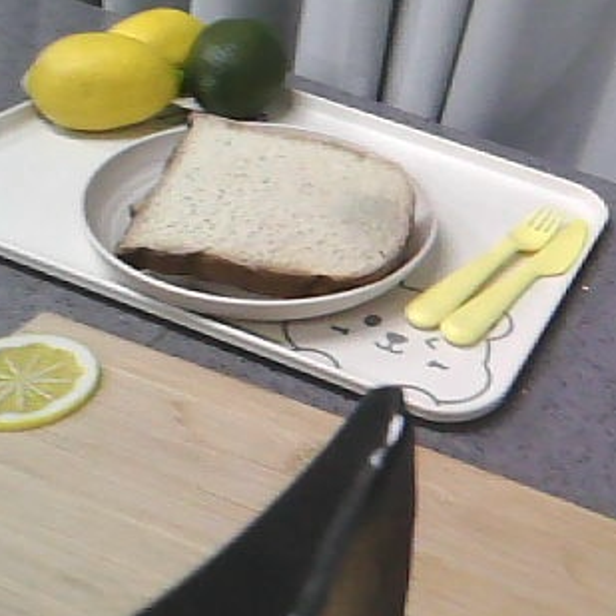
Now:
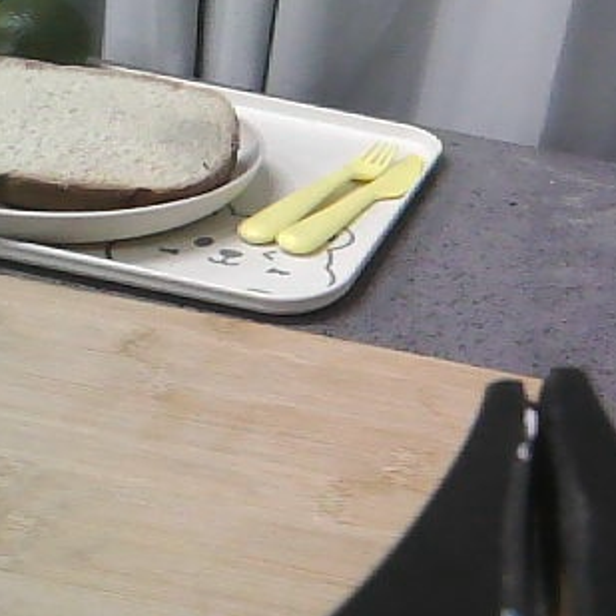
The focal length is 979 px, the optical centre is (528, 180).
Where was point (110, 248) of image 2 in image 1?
[287, 325]
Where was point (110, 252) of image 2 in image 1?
[287, 328]
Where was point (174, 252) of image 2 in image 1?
[344, 331]
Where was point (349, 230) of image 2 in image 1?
[509, 315]
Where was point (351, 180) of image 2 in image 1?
[517, 251]
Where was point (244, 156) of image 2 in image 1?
[418, 229]
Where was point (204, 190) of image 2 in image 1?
[378, 277]
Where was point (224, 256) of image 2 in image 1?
[390, 341]
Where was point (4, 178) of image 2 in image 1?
[199, 255]
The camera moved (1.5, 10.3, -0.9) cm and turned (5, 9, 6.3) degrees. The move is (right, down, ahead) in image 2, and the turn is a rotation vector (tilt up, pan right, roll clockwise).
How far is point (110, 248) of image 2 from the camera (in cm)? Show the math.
Same point in image 1: (287, 325)
Lens distortion: small
Corrected for the turn = (287, 325) rotated by (-5, -9, -6.3) degrees = (134, 460)
Parallax in y = 460 - 248 = 212 px
Pixels from centre = 460 - 180 = 280 px
Depth = (focal length · move down - pixels from centre · move ahead) / parallax = (979 · 10.3 - 280 · (-0.9)) / 212 = (10083.7 - (-252)) / 212 = 10335.7 / 212 = 48.8 cm
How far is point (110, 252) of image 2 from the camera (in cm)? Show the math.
Same point in image 1: (287, 328)
Lens distortion: small
Corrected for the turn = (287, 328) rotated by (-5, -9, -6.3) degrees = (134, 464)
Parallax in y = 464 - 252 = 212 px
Pixels from centre = 464 - 180 = 284 px
Depth = (focal length · move down - pixels from centre · move ahead) / parallax = (979 · 10.3 - 284 · (-0.9)) / 212 = (10083.7 - (-255.6)) / 212 = 10339.3 / 212 = 48.8 cm
